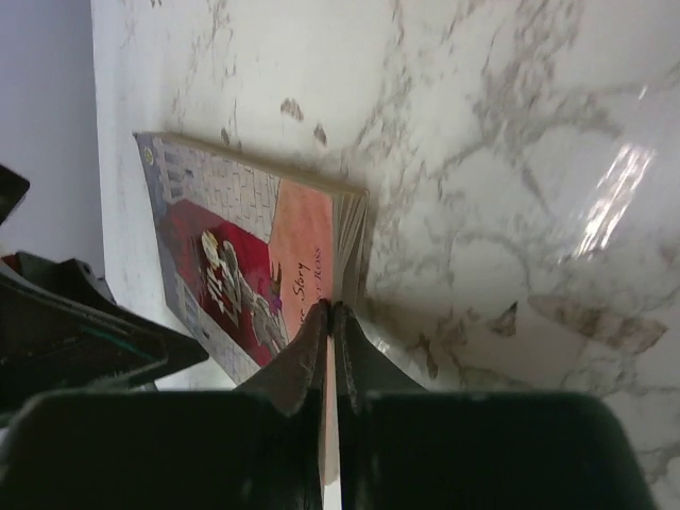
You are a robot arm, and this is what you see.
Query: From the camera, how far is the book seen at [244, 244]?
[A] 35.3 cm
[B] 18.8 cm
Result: B
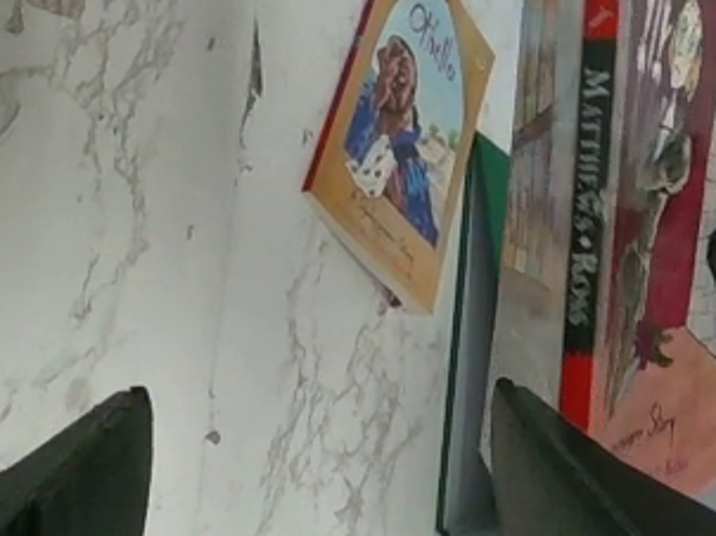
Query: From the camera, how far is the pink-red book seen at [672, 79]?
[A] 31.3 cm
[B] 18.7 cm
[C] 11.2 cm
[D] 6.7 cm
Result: B
